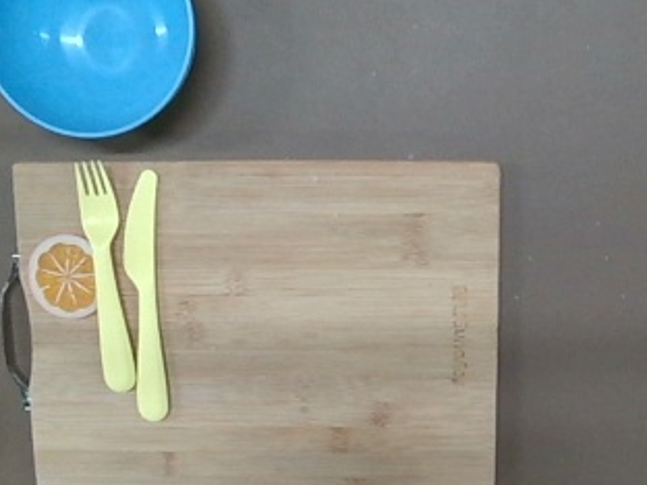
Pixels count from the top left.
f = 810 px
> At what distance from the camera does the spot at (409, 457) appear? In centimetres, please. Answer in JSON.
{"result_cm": 55.7}
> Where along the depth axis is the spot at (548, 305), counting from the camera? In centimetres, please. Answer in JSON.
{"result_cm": 55.1}
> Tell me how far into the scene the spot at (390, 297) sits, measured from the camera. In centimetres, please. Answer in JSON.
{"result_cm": 54.9}
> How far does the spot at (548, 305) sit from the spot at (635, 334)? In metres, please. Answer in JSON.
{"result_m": 0.066}
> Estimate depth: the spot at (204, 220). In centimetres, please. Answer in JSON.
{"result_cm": 55.9}
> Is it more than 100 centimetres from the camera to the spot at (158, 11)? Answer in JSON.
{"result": false}
